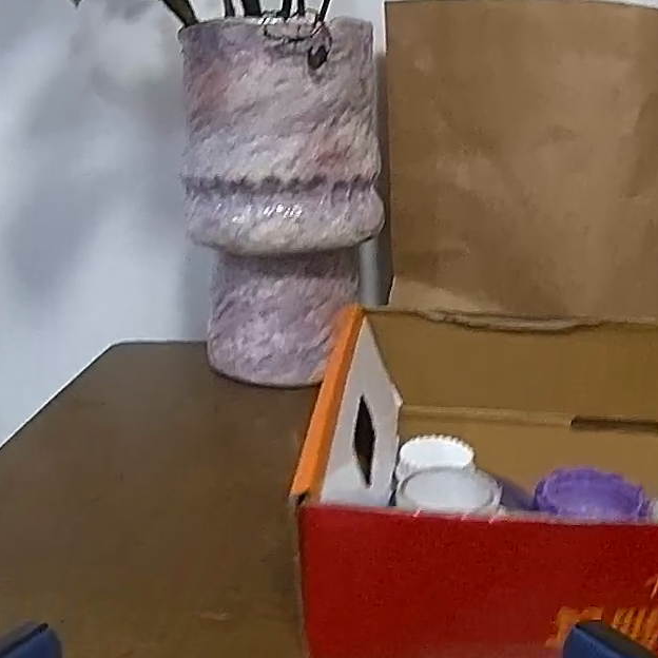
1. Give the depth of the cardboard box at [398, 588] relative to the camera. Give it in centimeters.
Close to 25.6 centimeters.
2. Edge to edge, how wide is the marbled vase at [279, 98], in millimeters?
122 millimeters or so.
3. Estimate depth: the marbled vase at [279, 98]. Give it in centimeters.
The camera is 42.8 centimeters from the marbled vase at [279, 98].
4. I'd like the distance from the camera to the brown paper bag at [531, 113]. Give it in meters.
I'd say 0.467 meters.
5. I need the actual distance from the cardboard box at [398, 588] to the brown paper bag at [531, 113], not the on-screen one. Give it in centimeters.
Estimated: 35.4 centimeters.
